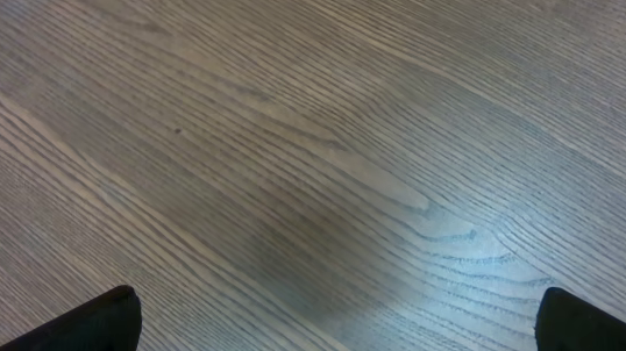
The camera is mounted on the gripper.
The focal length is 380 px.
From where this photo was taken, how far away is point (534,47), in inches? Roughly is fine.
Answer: Around 11 inches.
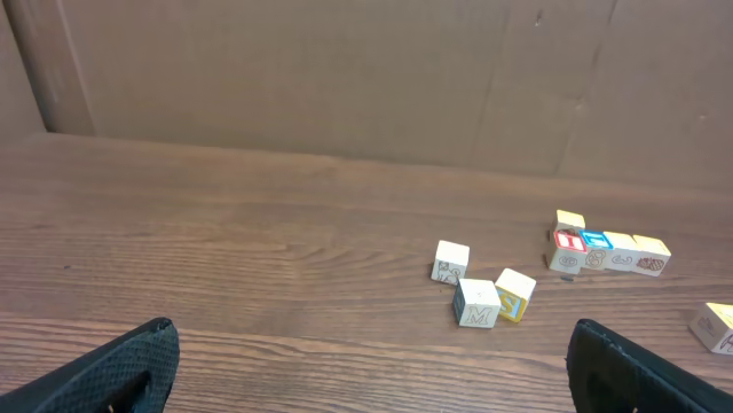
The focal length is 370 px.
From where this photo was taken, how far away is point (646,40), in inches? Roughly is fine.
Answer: Around 20 inches.
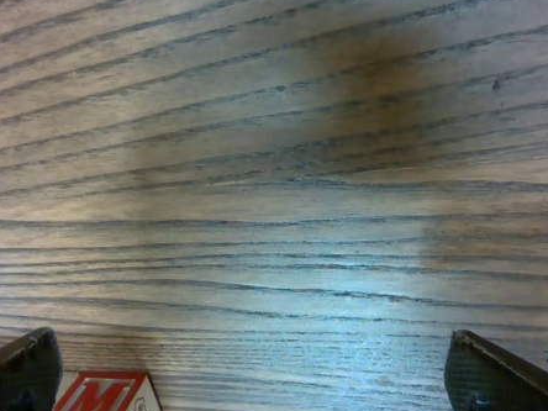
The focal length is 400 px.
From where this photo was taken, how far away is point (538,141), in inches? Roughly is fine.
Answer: Around 4 inches.
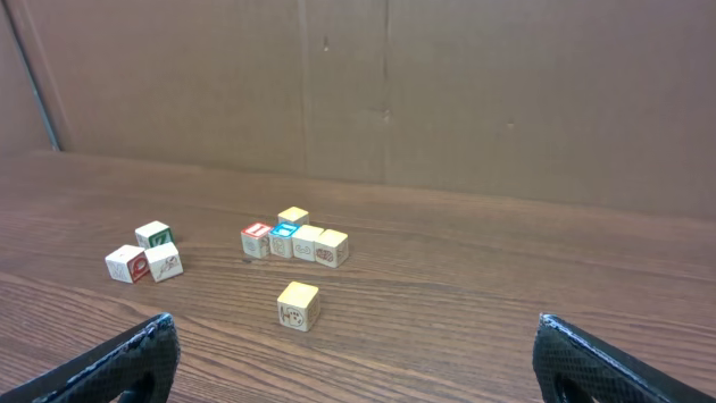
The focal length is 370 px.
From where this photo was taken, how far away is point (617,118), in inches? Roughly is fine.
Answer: Around 20 inches.
